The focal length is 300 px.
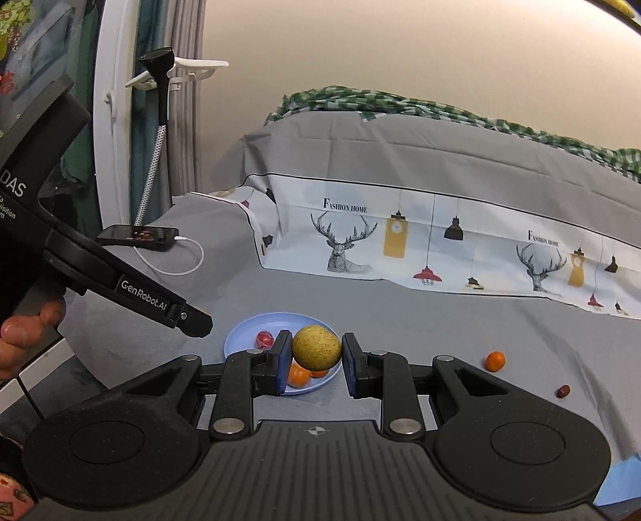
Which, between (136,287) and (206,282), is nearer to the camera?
(136,287)

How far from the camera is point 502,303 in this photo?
2.147 ft

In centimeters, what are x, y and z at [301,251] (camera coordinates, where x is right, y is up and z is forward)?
(-4.9, 4.9, 84.3)

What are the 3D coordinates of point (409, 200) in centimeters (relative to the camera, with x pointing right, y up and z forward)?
(25.4, 19.0, 79.6)

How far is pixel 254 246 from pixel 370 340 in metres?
0.383

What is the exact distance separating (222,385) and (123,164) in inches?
49.49

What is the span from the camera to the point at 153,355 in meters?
0.391

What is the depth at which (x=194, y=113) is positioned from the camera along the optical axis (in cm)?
104.9

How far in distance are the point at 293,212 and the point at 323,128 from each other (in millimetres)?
274

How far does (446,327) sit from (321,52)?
0.962m

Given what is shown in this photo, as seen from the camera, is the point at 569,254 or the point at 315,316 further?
the point at 569,254

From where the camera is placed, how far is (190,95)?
3.222ft

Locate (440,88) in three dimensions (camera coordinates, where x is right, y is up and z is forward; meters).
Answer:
(0.404, 0.596, 0.800)

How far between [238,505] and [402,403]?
1.79 inches

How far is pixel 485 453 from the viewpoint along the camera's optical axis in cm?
4.4

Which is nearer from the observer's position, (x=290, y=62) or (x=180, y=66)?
(x=180, y=66)

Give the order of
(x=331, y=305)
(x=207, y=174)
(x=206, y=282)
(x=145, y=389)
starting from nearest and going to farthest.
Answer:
(x=145, y=389) < (x=206, y=282) < (x=331, y=305) < (x=207, y=174)

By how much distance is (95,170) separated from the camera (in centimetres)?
92.9

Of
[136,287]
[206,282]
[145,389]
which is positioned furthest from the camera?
[206,282]

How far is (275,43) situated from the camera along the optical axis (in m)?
0.879

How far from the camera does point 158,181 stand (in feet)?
3.150

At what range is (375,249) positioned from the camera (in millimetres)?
838

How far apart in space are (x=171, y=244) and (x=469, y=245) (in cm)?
74.5
